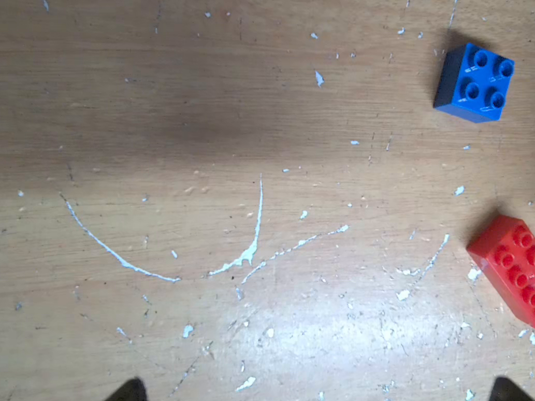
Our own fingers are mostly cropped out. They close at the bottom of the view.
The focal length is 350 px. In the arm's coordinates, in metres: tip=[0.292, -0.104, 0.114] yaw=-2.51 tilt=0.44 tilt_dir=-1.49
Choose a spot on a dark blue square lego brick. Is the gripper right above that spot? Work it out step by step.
Dark blue square lego brick: pixel (476, 78)
Where the gripper would land: (260, 268)
Gap right in the image ≈ 0.118 m
Gap up in the image ≈ 0.100 m
Image right, in the arm's axes = (cos(yaw), sin(yaw)) = (cos(-2.51), sin(-2.51)) = (-0.807, -0.590)
Image up, in the arm's axes = (-sin(yaw), cos(yaw)) = (0.590, -0.807)
Move = gap right × image right + gap up × image up = 0.118 × (-0.807, -0.590) + 0.100 × (0.590, -0.807) = (-0.036, -0.150) m
Goal = tip + move = (0.292, -0.104) + (-0.036, -0.150) = (0.256, -0.254) m
Length of the move = √((-0.036)² + (-0.150)²) = 0.154 m
Lined up (within 0.02 m)? 0.154 ≥ 0.02, so no
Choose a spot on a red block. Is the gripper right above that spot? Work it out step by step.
Red block: pixel (507, 253)
Where the gripper would land: (260, 268)
Gap right in the image ≈ 0.144 m
Gap up in the image ≈ 0.006 m
Image right, in the arm's axes = (cos(yaw), sin(yaw)) = (cos(-2.51), sin(-2.51)) = (-0.807, -0.590)
Image up, in the arm's axes = (-sin(yaw), cos(yaw)) = (0.590, -0.807)
Move = gap right × image right + gap up × image up = 0.144 × (-0.807, -0.590) + 0.006 × (0.590, -0.807) = (-0.113, -0.090) m
Goal = tip + move = (0.292, -0.104) + (-0.113, -0.090) = (0.179, -0.194) m
Length of the move = √((-0.113)² + (-0.090)²) = 0.144 m
Lined up (within 0.02 m)? 0.144 ≥ 0.02, so no
